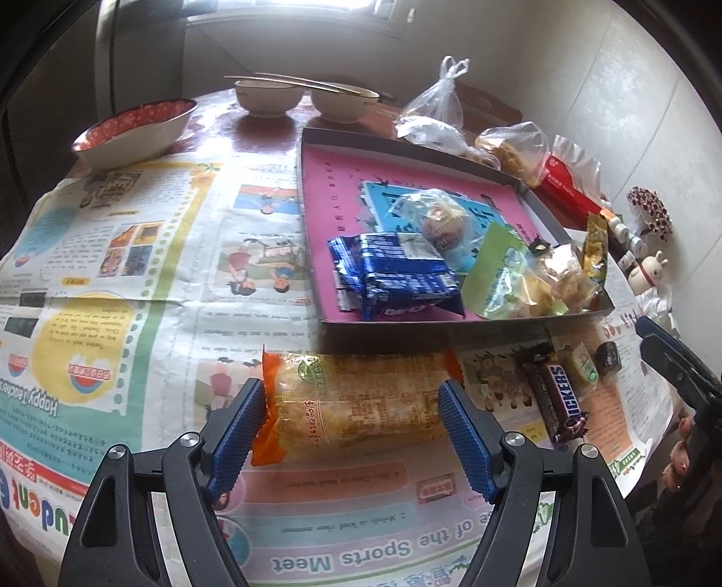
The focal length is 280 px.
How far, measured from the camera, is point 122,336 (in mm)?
115

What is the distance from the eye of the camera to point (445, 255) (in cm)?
17.8

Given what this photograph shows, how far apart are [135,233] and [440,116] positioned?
51.4cm

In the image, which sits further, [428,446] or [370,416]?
[428,446]

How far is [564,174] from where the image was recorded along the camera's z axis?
0.411 m

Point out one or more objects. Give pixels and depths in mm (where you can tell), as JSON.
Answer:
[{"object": "clear wrapper", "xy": [440, 221]}, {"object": "newspaper", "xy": [136, 280], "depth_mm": 137}, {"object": "blue foil biscuit pack", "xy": [397, 271], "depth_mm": 146}, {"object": "pink liner", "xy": [312, 190], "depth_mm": 208}, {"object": "green-and-clear bag", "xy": [506, 280]}]

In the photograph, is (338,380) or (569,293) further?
(569,293)

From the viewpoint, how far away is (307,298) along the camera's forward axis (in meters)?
0.164

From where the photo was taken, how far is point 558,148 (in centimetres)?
39.9

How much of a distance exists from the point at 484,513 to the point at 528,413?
0.076 m

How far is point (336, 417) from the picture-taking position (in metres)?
0.104

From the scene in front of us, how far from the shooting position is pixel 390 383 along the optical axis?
4.68 inches

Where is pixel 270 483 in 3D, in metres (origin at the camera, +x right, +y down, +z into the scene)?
(-0.037, 0.076, 0.101)

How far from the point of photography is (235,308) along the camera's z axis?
147 millimetres

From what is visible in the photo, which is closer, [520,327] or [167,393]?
[167,393]

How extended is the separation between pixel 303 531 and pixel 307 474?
2.8 centimetres

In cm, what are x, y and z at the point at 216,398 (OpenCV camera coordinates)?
(-6.6, 4.2, 11.5)

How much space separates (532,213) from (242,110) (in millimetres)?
476
